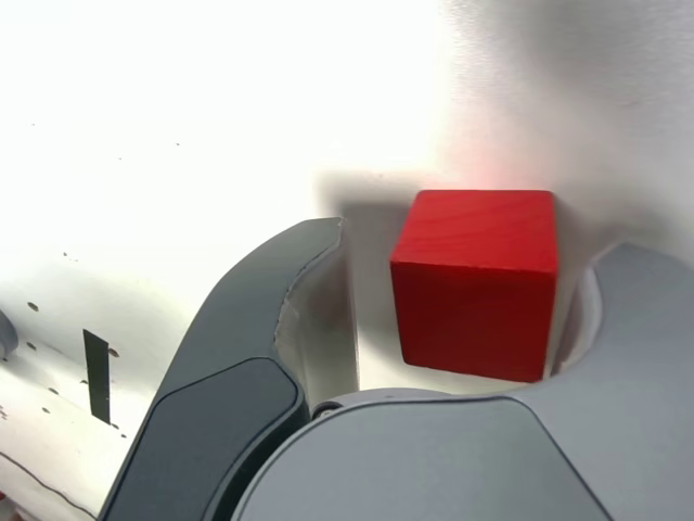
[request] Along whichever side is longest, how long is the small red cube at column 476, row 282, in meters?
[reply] 0.054
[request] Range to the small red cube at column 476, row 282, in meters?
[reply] 0.103
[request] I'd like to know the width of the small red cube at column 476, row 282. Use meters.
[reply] 0.039
